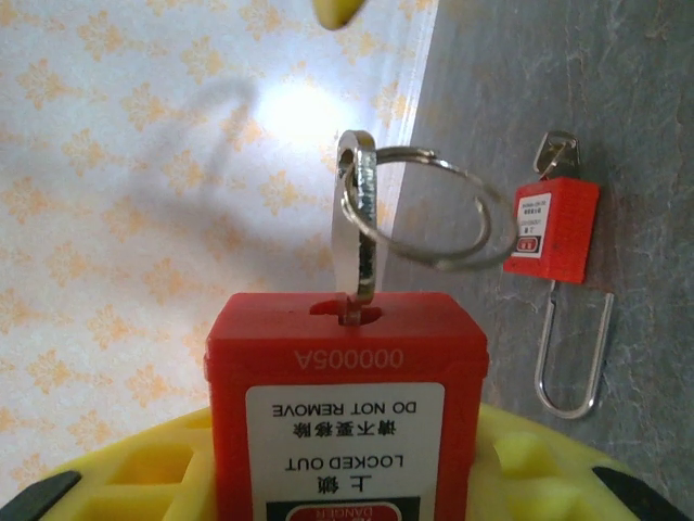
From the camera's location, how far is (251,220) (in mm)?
560

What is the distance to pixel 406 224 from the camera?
1.675ft

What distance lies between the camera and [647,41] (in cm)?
17.9

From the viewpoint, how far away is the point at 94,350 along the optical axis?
1.820ft

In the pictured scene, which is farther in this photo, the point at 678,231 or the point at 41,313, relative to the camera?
the point at 41,313

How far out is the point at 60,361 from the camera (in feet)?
1.809

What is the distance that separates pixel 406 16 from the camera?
55.6 cm

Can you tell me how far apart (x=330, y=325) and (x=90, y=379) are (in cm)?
61.4

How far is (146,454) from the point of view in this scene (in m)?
0.071

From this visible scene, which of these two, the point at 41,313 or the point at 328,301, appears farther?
the point at 41,313

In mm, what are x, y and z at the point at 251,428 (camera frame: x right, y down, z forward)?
(-12, 23, 57)

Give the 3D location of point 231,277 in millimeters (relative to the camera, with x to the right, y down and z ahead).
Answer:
(-146, 21, 564)

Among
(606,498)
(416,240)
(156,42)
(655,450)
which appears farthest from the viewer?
(156,42)

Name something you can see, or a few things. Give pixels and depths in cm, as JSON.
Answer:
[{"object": "wallpaper", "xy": [287, 109], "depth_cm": 55.2}, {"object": "key", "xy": [358, 233], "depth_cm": 6.3}]

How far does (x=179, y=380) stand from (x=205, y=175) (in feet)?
0.900

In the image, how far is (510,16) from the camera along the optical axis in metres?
0.320

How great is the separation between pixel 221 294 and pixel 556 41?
46.0 cm

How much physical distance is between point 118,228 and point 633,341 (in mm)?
557
